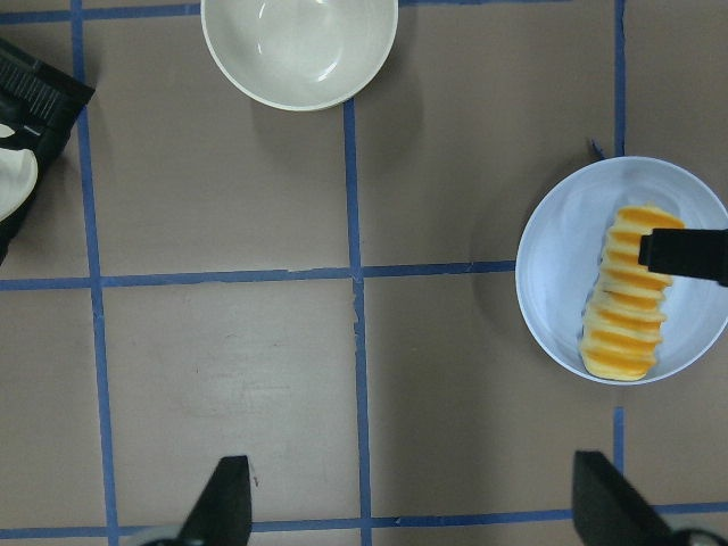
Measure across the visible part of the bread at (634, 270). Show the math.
True span ≈ 15.1 cm
Edge pixels: (612, 378), (648, 205)
Span in the image = √((648 - 612)² + (378 - 205)²) = 177 px
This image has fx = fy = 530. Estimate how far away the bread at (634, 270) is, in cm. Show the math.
Depth = focal length × true span / span in the image = 530 × 15.1 / 177 = 45.2 cm
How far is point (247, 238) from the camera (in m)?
0.483
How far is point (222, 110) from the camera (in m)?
0.475
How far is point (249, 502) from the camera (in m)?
0.147
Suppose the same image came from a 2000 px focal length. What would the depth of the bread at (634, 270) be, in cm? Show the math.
Depth = focal length × true span / span in the image = 2000 × 15.1 / 177 = 170.6 cm
